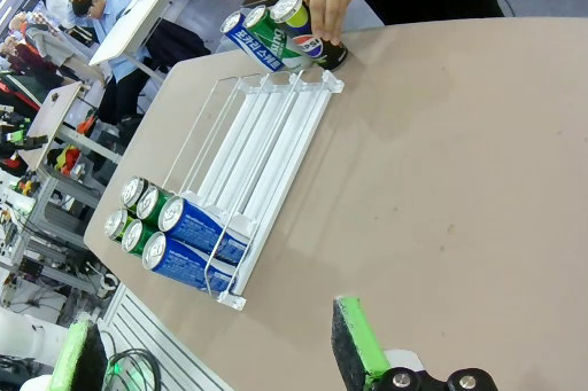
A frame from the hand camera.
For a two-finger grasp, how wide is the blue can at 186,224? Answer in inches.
1.9 inches
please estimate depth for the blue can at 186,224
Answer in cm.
53.0 centimeters
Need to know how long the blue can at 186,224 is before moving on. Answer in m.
0.136 meters
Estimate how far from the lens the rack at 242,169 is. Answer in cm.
70.5 centimeters
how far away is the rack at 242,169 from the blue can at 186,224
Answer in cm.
20.7 centimeters
